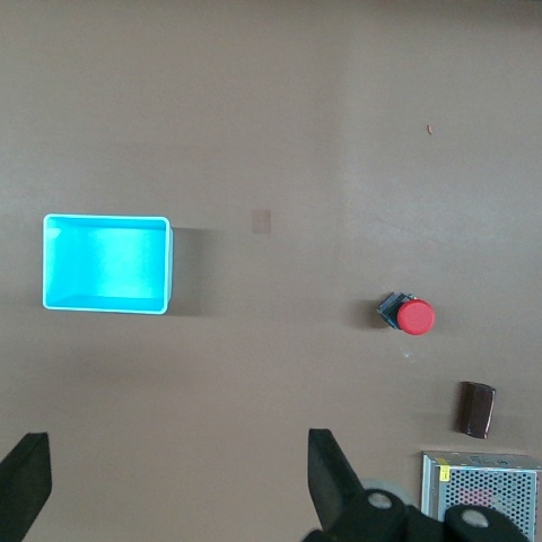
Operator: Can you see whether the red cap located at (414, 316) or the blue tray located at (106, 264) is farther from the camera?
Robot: blue tray
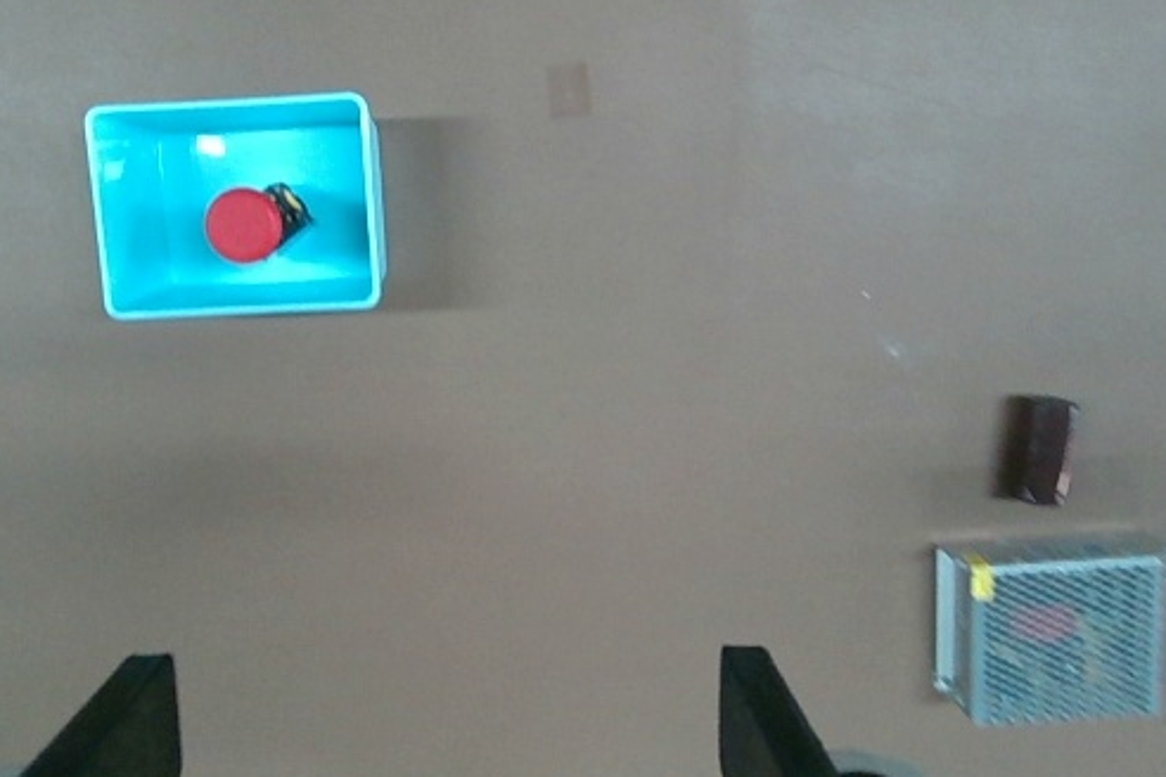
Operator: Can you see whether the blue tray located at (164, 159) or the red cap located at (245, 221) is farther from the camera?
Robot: blue tray
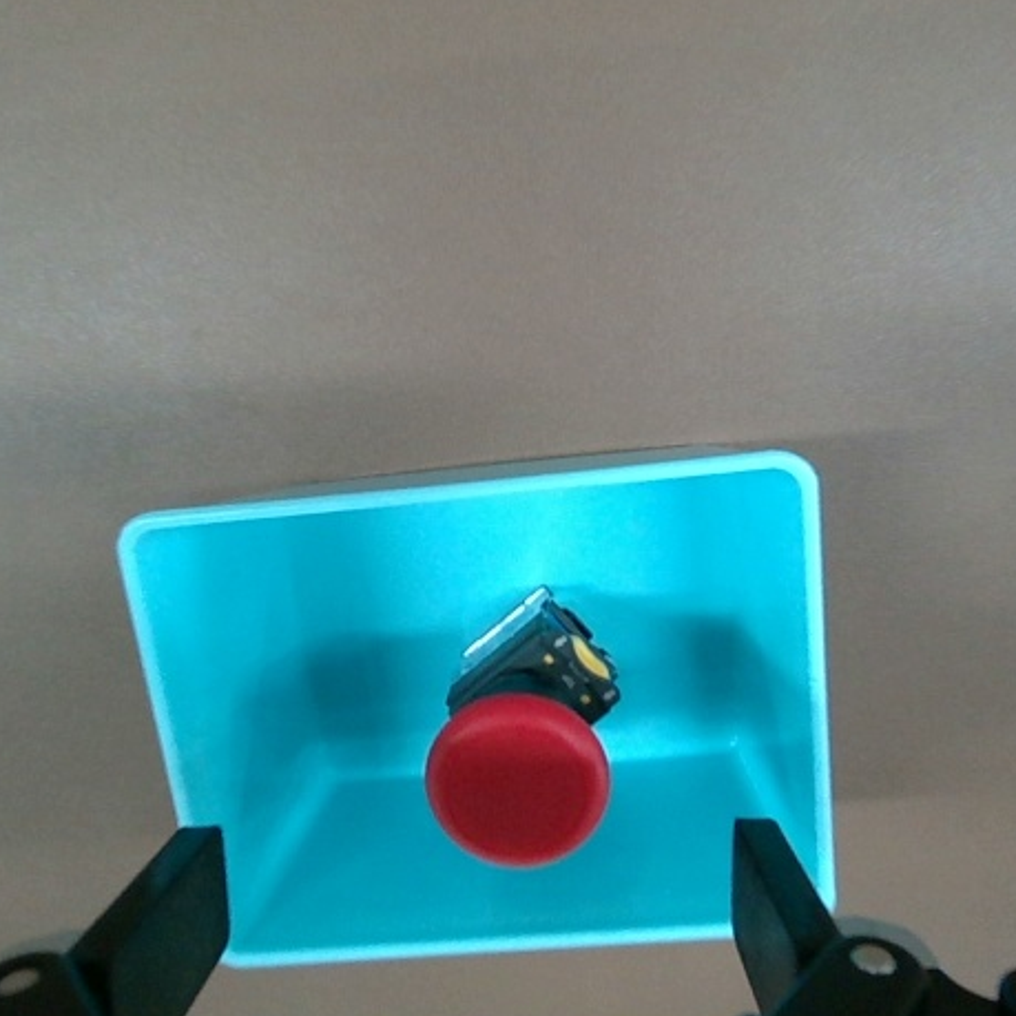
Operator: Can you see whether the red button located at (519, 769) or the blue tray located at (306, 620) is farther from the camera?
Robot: blue tray
